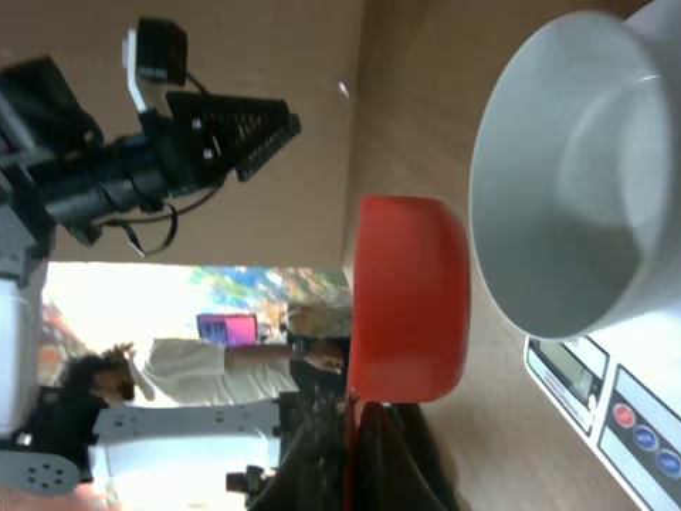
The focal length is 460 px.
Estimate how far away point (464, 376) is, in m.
0.438
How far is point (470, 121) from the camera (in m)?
0.425
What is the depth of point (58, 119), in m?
0.336
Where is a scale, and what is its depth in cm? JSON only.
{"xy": [680, 389], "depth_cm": 18.7}
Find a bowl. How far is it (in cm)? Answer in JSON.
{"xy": [613, 182], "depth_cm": 19.7}
